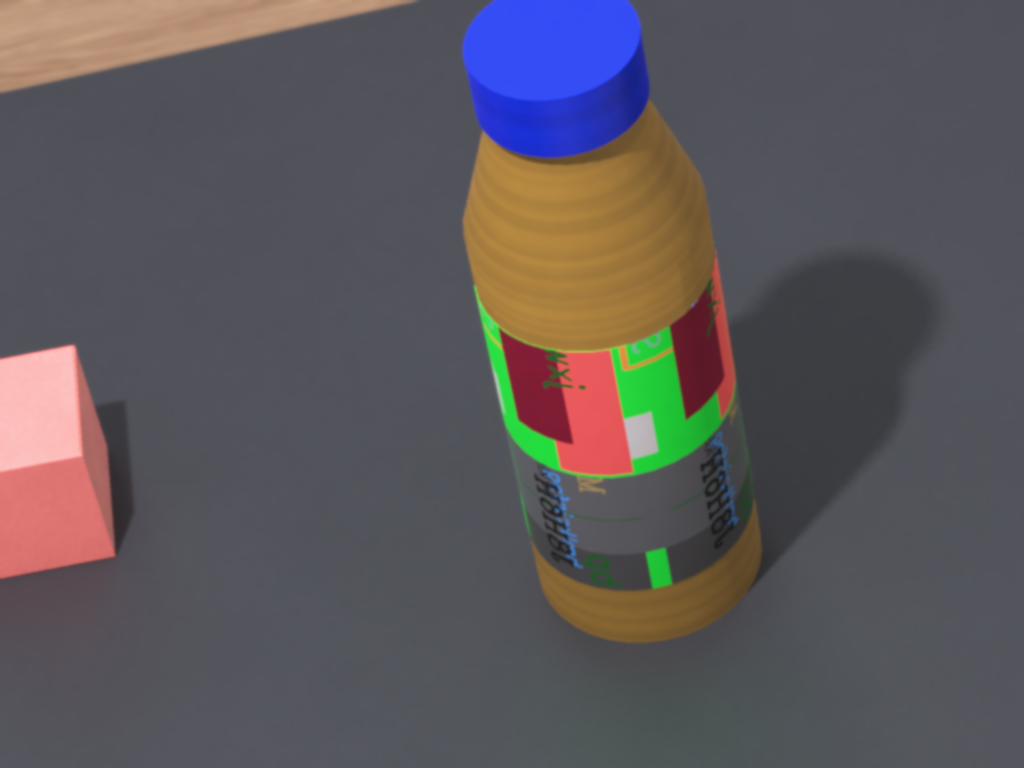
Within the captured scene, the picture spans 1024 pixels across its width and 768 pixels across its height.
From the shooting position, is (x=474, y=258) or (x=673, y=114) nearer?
(x=474, y=258)

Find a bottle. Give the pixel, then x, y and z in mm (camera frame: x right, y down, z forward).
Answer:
(605, 325), at (16, -10, 724)

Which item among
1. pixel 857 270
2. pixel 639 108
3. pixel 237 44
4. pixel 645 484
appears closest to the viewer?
pixel 639 108

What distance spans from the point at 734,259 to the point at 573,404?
120mm

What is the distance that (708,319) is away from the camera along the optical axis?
74.0 centimetres

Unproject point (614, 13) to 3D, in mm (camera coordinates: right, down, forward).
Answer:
(17, -62, 707)

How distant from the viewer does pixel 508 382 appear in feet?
2.452

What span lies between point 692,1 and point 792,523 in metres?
0.154

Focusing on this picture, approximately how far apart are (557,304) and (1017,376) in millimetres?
133

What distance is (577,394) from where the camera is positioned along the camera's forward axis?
2.418 ft

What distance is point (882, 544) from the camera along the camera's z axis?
793mm

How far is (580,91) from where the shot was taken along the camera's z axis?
2.281 ft

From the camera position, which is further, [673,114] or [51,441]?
[673,114]

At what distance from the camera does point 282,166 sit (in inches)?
35.06

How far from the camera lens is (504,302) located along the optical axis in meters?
0.728

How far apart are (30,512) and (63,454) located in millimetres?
16

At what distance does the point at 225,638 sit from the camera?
0.801 meters

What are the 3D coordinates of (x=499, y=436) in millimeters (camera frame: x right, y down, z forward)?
(-2, 10, 827)
